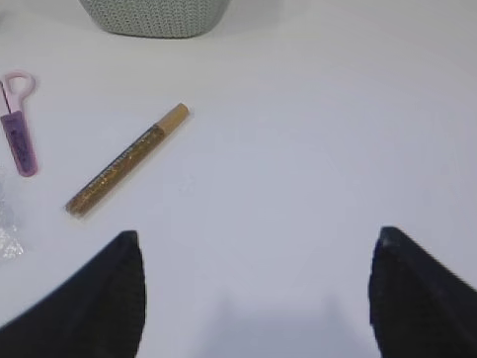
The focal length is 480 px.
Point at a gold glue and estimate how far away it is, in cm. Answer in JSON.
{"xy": [127, 159], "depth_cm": 39.0}
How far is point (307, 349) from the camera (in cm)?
31.4
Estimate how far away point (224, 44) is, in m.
0.491
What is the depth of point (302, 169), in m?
0.398
